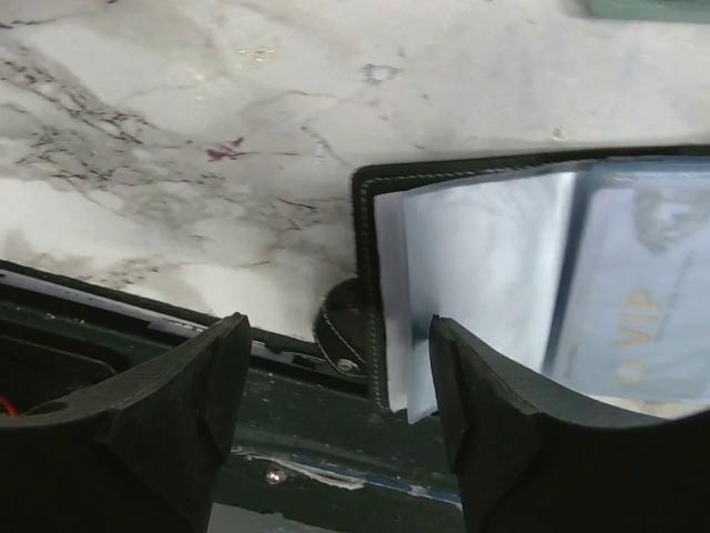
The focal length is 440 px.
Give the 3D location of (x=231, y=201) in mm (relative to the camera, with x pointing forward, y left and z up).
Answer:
(158, 47, 26)

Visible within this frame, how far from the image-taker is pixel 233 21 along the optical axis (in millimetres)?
126

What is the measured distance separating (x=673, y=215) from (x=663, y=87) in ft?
0.124

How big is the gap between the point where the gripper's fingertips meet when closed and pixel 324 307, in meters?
0.017

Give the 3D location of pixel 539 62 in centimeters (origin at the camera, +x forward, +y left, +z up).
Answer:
(12.5, -5.2, 6.0)

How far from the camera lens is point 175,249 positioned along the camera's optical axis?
17.3 centimetres

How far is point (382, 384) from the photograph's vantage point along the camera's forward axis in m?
0.171

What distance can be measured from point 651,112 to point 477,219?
0.196 feet

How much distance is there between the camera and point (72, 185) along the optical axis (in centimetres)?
16.1

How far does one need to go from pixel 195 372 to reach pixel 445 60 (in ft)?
0.359

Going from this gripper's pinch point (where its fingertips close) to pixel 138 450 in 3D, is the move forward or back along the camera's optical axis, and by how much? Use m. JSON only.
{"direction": "back", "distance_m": 0.073}

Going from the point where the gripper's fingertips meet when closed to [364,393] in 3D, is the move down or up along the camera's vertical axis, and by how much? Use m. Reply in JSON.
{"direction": "down", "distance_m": 0.040}

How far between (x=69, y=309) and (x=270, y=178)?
0.123 meters

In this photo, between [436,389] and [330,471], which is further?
[330,471]

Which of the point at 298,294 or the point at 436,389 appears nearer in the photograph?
the point at 436,389

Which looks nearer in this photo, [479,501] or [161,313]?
[479,501]

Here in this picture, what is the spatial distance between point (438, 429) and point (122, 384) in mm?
168

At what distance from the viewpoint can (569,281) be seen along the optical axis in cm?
14.9

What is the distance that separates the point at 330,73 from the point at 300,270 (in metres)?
0.074

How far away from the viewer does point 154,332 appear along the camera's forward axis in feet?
0.666

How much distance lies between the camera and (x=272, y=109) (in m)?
0.139

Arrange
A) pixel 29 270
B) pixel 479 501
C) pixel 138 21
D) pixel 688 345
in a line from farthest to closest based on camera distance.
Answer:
pixel 29 270, pixel 688 345, pixel 138 21, pixel 479 501

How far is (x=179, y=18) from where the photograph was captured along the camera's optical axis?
12.7cm

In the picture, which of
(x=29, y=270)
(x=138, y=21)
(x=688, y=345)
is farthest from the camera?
(x=29, y=270)

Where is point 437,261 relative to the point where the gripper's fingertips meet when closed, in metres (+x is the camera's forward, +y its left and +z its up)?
(-0.009, -0.032, 0.022)

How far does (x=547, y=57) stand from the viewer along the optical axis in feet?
0.405

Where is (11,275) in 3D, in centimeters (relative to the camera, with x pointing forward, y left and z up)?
(19.1, 15.4, -0.2)
